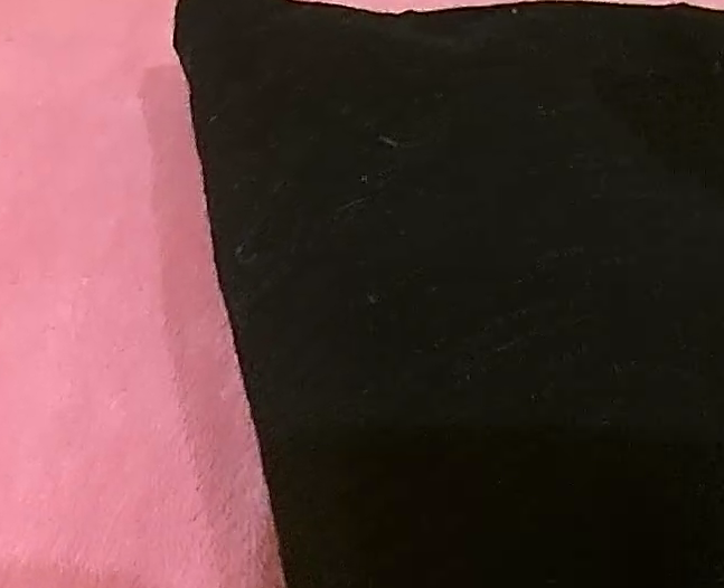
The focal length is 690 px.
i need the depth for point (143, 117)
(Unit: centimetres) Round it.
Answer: 22 centimetres
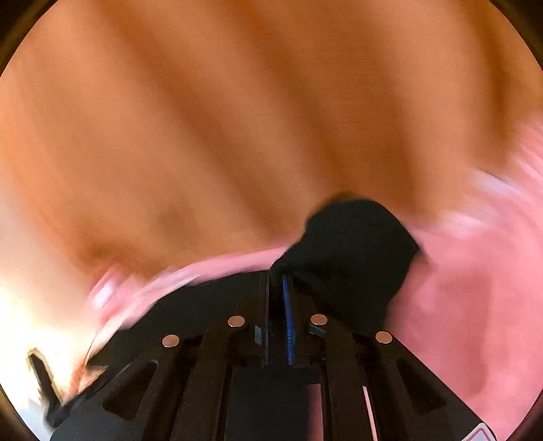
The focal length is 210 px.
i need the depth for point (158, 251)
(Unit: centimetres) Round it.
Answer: 42 centimetres
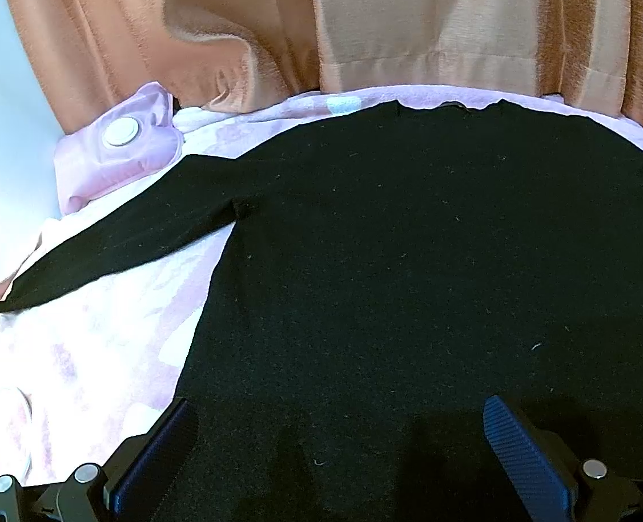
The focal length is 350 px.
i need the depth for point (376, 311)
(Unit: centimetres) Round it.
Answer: 21 centimetres
